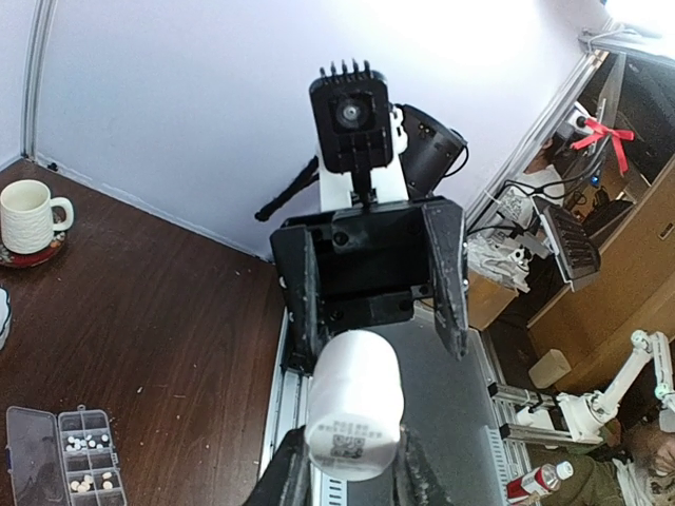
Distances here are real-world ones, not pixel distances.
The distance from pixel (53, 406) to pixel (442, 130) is 523 mm.
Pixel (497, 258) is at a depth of 882 mm.
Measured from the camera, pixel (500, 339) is 2482 mm away.
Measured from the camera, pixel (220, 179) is 680 mm away.
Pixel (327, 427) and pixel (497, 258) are 896 mm apart.
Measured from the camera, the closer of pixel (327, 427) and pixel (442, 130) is pixel (327, 427).
